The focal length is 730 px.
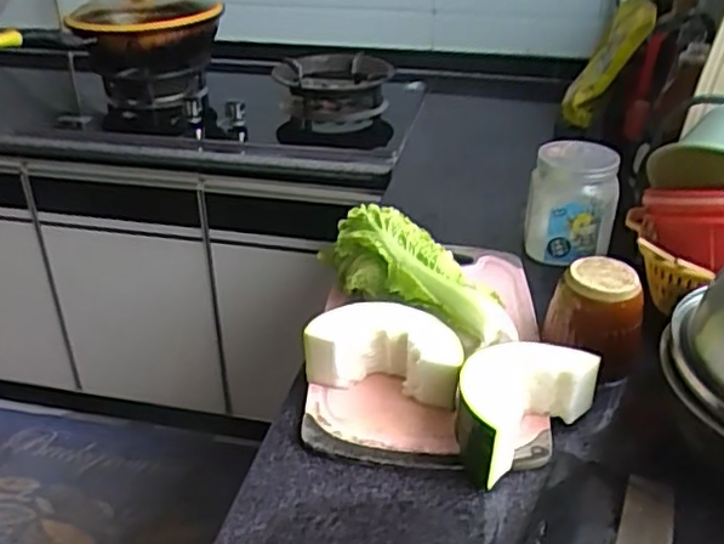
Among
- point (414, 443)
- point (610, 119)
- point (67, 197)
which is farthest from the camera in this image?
point (67, 197)

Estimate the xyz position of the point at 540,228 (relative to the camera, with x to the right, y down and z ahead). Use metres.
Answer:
(0.234, -0.056, 0.951)

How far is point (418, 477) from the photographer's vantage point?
25.02 inches

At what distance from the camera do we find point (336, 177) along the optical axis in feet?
4.28

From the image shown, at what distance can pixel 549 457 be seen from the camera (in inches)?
25.58

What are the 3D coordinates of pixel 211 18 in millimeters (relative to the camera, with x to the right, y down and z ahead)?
(-290, -488, 1400)

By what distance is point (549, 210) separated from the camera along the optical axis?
0.93 meters

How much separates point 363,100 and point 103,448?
1.02 m

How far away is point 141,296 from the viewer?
1.59m

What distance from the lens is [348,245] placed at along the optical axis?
85.7 centimetres

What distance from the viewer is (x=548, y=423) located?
27.18 inches

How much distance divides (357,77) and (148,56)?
42.2 cm

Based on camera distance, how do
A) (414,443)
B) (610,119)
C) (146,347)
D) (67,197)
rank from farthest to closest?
(146,347) > (67,197) > (610,119) > (414,443)

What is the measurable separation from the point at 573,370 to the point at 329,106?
89.7 centimetres

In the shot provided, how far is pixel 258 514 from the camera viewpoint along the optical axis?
0.60m

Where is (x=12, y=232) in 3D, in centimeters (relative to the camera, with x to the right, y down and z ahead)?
(-74.2, -8.4, 154.2)

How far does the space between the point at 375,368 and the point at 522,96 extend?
992mm

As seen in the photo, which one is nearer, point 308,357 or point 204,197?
point 308,357

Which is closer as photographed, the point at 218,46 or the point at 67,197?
the point at 67,197

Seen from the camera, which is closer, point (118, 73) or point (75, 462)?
point (118, 73)

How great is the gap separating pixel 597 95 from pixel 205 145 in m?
0.69

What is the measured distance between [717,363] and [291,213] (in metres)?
0.89

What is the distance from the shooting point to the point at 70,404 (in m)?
1.82
